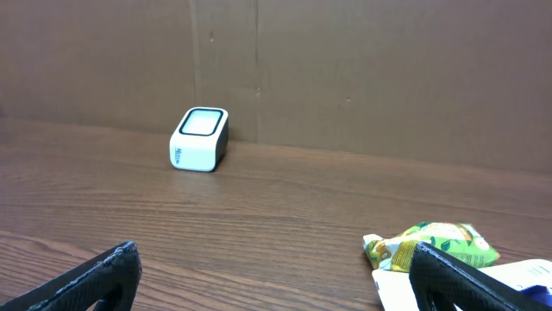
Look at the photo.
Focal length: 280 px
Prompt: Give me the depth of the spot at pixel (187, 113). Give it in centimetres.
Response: about 57.6 cm

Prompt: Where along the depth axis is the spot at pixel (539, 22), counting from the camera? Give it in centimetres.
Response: about 46.8 cm

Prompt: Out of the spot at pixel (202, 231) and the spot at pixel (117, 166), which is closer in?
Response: the spot at pixel (202, 231)

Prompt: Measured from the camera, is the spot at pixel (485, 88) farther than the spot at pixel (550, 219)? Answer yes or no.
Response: yes

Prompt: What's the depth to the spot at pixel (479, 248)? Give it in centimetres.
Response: about 30.5 cm

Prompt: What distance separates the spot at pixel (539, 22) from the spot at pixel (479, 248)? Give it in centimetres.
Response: about 42.4 cm

